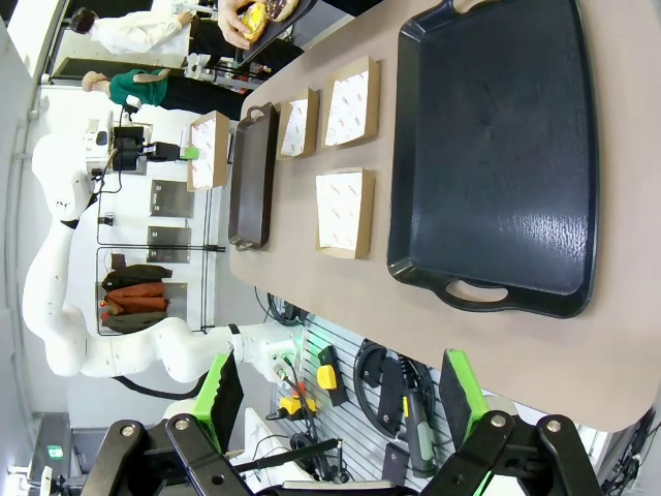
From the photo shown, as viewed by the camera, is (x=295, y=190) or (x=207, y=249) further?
(x=207, y=249)

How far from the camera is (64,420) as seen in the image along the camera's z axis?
325.9 centimetres

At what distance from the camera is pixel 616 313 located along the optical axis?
0.28 metres

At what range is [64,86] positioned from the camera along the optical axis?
295.8 centimetres

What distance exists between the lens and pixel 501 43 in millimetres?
371

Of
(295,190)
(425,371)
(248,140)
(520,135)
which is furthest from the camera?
(248,140)

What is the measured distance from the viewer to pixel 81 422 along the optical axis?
3.28 metres

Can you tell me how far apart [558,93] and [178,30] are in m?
2.18

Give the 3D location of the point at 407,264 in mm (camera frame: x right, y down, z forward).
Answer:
(104, 9, 504)

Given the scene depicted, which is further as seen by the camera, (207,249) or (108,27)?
(207,249)

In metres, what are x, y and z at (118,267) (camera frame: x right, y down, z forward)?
(-2.264, 0.105, 3.552)

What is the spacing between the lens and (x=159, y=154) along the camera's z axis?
0.66m

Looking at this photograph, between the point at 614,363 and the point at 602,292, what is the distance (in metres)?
0.07

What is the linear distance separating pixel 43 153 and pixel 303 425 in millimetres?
947

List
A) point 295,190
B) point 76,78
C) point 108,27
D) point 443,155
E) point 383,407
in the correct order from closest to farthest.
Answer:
point 443,155 → point 383,407 → point 295,190 → point 108,27 → point 76,78

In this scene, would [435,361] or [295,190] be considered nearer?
[435,361]

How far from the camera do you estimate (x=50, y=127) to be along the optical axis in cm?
295.7

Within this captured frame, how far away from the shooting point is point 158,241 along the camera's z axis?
379.9 cm

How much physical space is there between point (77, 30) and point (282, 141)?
1.95m

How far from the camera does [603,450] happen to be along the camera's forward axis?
1.055 ft

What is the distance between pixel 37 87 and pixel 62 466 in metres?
4.20

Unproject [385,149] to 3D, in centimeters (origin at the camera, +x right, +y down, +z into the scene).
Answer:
(8.5, -16.8, 56.5)

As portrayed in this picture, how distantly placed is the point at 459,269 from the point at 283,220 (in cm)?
51.7
